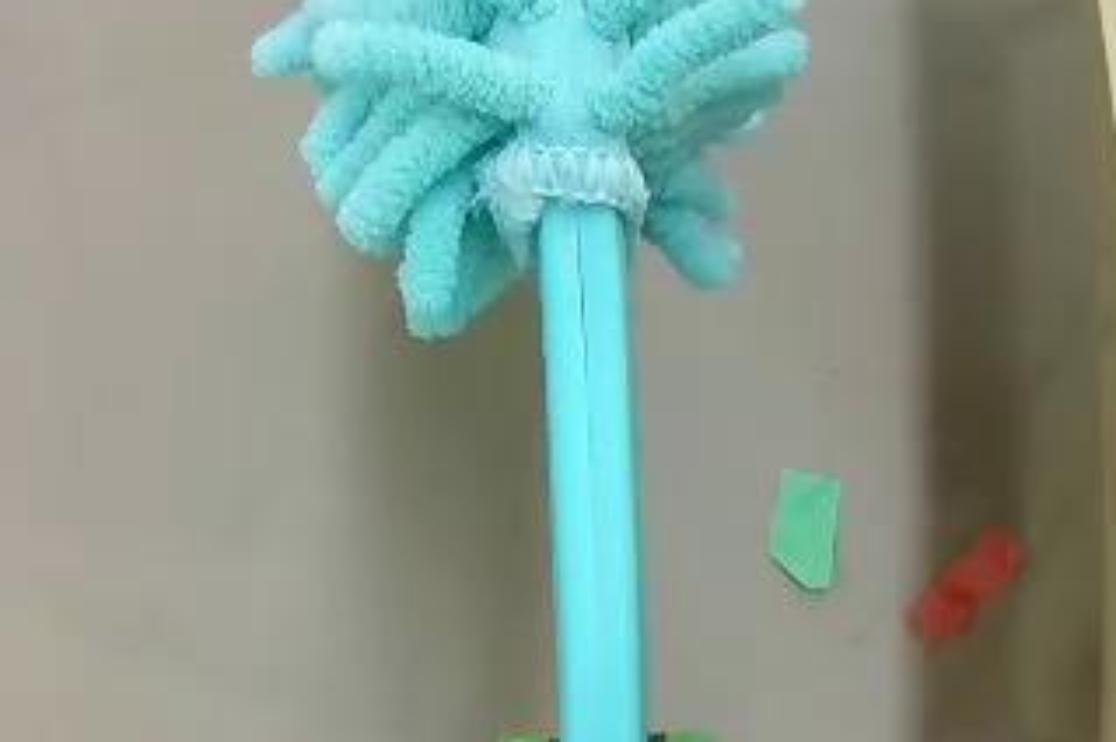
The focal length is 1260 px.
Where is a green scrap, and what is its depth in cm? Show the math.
Pixel: (806, 509)
Opposite edges: (799, 581), (809, 473)
Size in the image = √((809 - 799)² + (581 - 473)²) = 108 px
Real size ≈ 3.5 cm
Depth = focal length · real size / size in the image = 1260 · 3.5 / 108 = 40.8 cm
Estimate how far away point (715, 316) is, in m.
0.413
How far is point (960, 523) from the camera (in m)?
0.402
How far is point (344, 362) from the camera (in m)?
0.402
